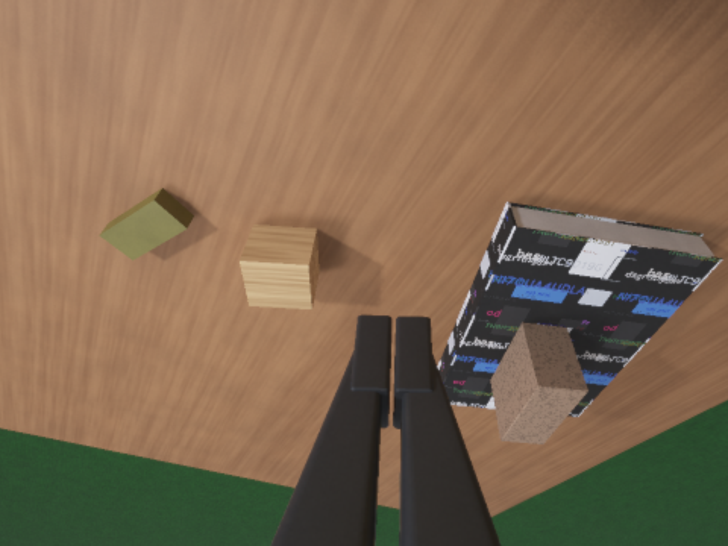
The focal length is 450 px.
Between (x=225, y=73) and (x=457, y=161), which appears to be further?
(x=457, y=161)

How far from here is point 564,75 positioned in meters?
0.223

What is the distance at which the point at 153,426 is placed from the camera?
50.8 centimetres

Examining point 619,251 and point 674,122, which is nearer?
point 674,122

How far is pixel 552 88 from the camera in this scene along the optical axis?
0.750 feet

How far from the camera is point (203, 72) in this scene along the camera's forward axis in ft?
0.780

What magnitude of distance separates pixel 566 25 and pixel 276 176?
17.5 cm

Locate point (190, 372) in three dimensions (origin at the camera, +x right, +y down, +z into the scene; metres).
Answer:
(-0.159, 0.092, 0.431)

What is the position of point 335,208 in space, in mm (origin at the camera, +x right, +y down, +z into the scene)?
(-17, -41, 291)

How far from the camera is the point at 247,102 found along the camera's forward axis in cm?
24.7

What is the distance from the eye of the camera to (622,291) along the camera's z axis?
0.955ft

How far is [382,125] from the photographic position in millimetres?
250

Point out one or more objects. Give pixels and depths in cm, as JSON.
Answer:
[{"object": "block", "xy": [281, 267], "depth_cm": 28.0}, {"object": "box", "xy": [536, 384], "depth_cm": 28.2}, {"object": "book", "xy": [572, 291], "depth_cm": 29.4}]

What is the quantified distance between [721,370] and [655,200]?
0.230 m

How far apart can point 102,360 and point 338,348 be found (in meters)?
0.214

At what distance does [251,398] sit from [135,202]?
23.4 cm

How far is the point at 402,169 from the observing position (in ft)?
0.879
